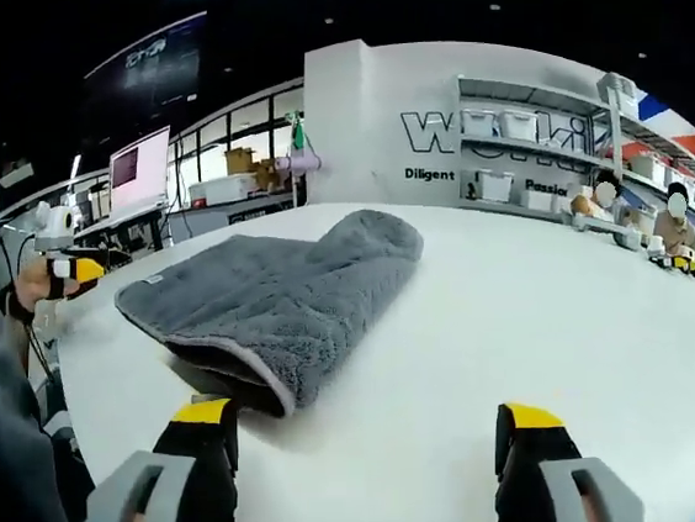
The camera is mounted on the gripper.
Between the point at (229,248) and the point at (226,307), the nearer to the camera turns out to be the point at (226,307).
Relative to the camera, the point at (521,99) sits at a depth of 170.5 cm.
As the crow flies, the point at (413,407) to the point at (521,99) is 277.8 cm.
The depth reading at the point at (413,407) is 13.4 cm.
